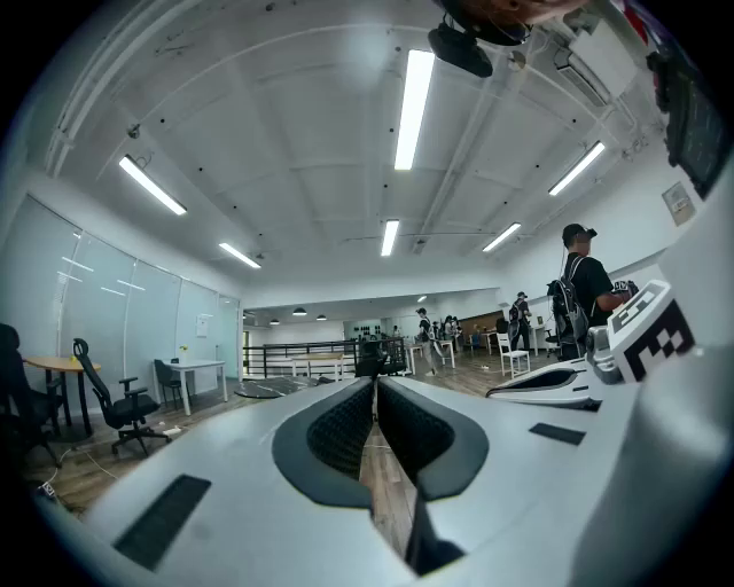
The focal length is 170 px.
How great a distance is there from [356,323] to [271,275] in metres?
2.885

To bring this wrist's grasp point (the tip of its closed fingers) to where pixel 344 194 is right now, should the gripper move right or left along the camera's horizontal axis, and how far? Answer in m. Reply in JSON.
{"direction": "left", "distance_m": 0.495}

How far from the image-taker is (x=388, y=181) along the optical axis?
2.682m

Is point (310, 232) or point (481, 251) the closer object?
point (310, 232)

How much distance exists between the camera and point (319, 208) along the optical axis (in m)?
3.246

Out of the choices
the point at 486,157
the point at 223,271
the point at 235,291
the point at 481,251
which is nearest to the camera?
the point at 486,157

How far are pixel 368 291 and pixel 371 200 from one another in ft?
7.701

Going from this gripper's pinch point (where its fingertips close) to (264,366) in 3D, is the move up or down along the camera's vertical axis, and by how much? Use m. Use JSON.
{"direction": "down", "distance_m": 1.958}

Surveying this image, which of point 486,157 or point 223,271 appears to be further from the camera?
point 223,271

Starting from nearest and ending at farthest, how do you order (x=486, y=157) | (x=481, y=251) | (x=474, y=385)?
(x=486, y=157) → (x=474, y=385) → (x=481, y=251)

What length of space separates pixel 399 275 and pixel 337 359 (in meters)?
2.750

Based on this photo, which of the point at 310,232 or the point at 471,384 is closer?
the point at 471,384

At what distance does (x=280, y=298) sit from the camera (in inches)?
178.49

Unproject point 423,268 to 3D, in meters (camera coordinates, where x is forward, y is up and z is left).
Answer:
(4.821, 0.712, -1.519)

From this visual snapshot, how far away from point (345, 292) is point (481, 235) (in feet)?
12.865

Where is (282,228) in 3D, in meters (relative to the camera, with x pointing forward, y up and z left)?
(3.651, 1.516, 2.047)

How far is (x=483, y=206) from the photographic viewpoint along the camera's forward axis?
3.048 meters

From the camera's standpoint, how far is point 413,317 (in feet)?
16.563

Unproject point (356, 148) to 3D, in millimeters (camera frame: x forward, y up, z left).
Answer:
(2085, 2116, 212)

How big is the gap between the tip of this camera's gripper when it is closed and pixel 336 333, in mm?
4994

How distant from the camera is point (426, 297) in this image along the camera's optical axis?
5247 millimetres

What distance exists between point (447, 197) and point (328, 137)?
7.432 feet

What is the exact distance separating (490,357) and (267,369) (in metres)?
6.503

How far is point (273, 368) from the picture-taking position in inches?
166.51

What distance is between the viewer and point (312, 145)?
196.0cm

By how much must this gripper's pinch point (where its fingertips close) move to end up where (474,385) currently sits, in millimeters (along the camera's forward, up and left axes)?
(2452, -1562, -1800)

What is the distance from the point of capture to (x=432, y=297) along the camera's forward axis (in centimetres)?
523.5
